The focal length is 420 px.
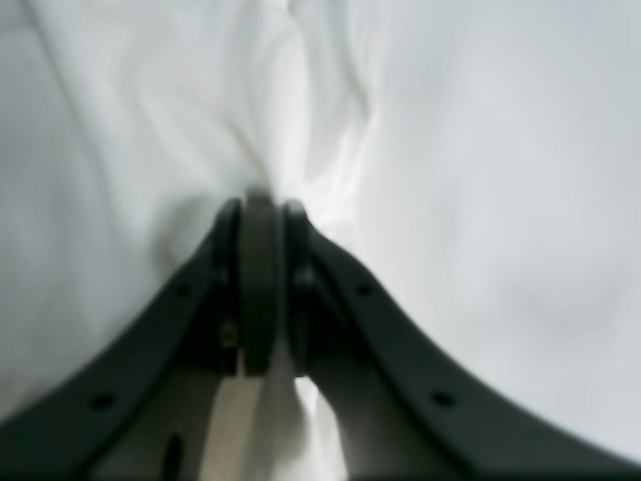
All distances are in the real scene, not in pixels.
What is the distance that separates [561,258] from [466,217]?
4.3 cm

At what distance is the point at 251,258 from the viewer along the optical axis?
0.302 ft

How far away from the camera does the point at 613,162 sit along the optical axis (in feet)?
0.623

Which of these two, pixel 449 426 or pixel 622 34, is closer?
pixel 449 426

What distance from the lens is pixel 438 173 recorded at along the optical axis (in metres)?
0.179

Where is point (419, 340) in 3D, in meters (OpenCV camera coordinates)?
(0.016, 0.017, 0.073)

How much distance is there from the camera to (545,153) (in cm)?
18.6

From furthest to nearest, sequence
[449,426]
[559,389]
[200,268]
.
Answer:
[559,389] → [200,268] → [449,426]

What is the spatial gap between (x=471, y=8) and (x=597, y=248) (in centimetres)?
11.2

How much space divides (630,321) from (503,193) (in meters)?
0.074

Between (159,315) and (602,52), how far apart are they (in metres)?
0.210

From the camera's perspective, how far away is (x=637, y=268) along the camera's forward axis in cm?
18.7

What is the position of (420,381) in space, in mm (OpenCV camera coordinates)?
(14, 21, 63)

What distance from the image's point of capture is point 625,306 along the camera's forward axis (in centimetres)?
18.6

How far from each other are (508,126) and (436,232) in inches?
2.08

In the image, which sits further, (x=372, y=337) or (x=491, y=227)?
(x=491, y=227)

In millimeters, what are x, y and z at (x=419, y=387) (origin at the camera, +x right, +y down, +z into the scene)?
(14, 21, 62)

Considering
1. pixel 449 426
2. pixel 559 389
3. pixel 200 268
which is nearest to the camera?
pixel 449 426

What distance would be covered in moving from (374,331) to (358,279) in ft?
0.056

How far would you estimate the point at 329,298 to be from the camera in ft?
0.286

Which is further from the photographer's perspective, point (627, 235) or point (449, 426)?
point (627, 235)

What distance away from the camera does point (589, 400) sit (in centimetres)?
18.1

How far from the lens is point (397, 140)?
17.9 cm
